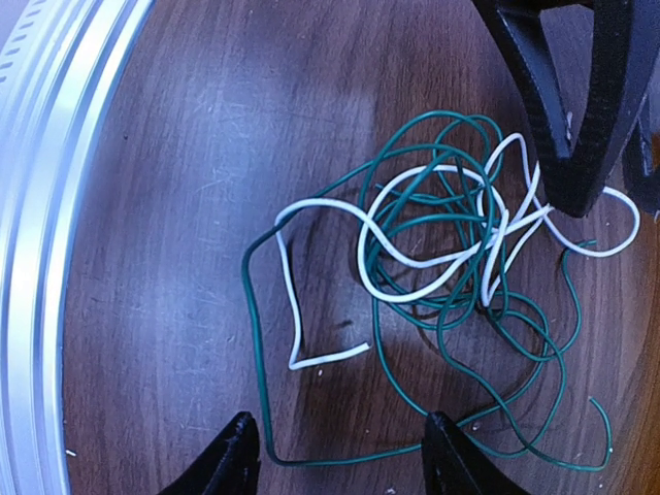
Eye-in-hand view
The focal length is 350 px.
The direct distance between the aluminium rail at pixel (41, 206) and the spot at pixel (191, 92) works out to 3.7 in.
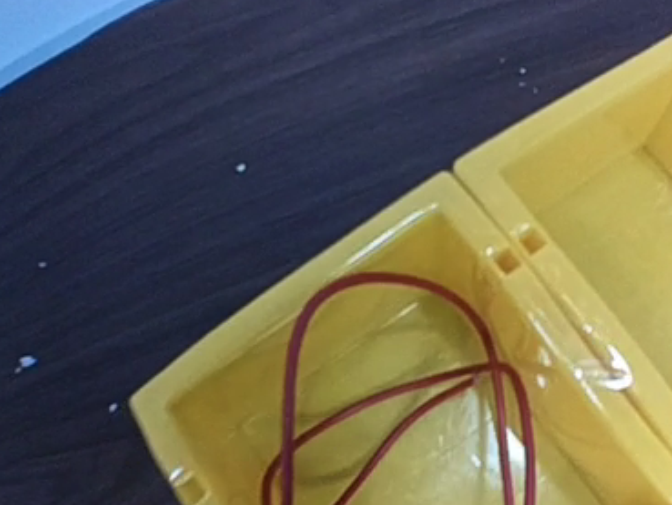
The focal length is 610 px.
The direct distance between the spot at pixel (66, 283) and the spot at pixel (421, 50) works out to 8.2 in.
